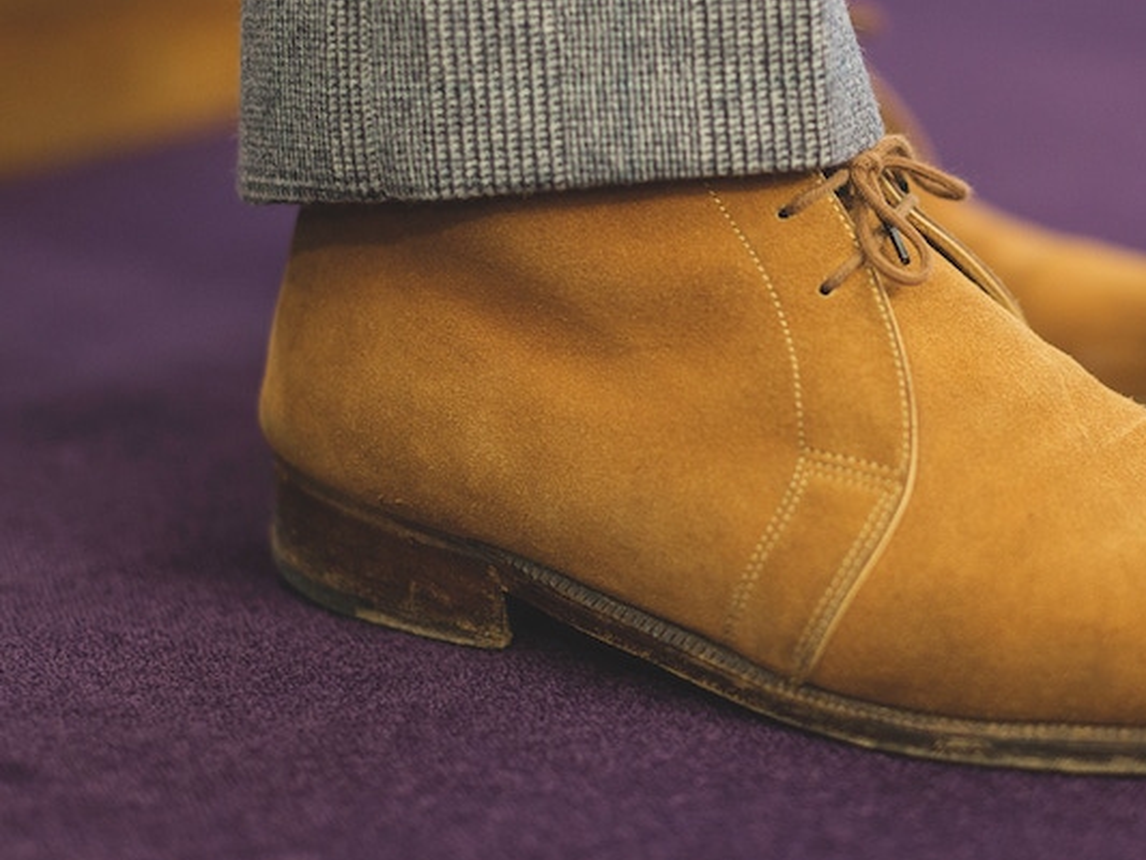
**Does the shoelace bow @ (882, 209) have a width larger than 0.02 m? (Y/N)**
Y

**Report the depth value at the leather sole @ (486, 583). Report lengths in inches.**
26.9 in

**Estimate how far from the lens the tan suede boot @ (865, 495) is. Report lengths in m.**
0.646 m

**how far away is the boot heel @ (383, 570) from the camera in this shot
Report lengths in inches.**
27.4 in

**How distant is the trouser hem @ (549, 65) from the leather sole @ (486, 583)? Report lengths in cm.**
12.2 cm

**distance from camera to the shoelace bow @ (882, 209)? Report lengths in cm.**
66.0 cm

